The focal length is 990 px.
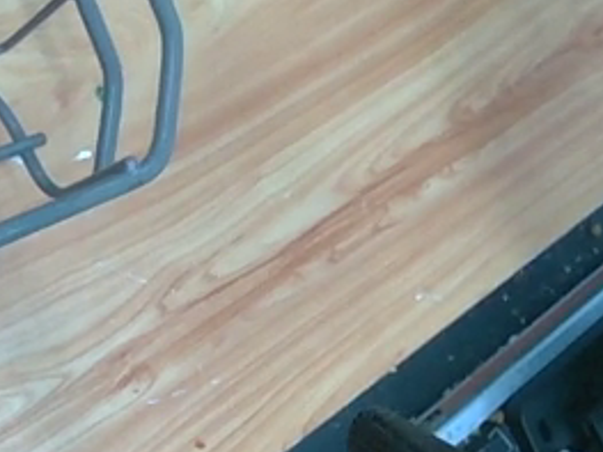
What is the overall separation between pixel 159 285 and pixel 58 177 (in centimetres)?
5.5

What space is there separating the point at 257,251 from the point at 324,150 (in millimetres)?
57

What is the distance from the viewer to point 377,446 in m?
0.14

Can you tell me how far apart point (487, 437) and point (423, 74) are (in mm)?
162

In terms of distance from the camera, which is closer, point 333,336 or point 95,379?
point 95,379

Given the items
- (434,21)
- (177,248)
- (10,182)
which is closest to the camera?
(10,182)

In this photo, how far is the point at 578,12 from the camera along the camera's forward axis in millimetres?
544

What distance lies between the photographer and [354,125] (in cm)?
44.0

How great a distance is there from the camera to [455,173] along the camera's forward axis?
0.47 m

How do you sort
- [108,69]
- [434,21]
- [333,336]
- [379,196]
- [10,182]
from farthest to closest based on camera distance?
[434,21]
[379,196]
[333,336]
[10,182]
[108,69]

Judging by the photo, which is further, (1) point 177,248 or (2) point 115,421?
(1) point 177,248

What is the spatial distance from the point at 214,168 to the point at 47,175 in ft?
0.24

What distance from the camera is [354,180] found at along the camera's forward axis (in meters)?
0.43

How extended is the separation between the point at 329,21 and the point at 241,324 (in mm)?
139

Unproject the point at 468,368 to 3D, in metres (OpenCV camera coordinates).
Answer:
(0.073, 0.065, 0.475)

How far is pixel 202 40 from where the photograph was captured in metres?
0.40

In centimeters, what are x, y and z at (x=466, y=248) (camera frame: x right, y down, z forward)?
(6.9, 1.1, 46.7)

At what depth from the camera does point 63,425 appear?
13.08 inches

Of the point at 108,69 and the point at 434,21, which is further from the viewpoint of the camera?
the point at 434,21

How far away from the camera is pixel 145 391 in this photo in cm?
35.5

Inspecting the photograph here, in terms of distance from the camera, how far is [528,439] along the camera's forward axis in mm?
464

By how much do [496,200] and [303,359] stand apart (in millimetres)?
134

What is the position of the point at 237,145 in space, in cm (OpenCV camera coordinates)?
(-2.6, -3.1, 40.0)
